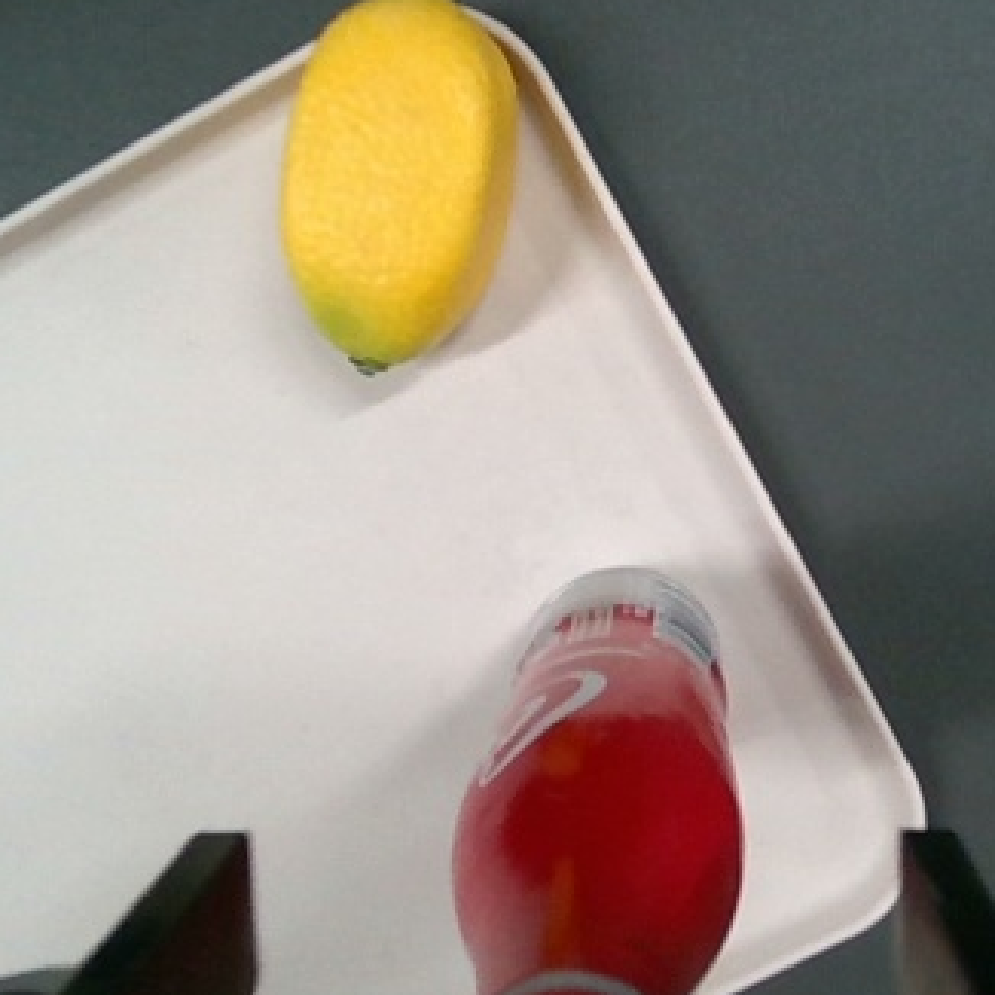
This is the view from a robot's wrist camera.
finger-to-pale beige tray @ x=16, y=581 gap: 210 mm
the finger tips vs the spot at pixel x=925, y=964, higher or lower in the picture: higher
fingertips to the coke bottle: 12 mm
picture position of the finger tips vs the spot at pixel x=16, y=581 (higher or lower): lower
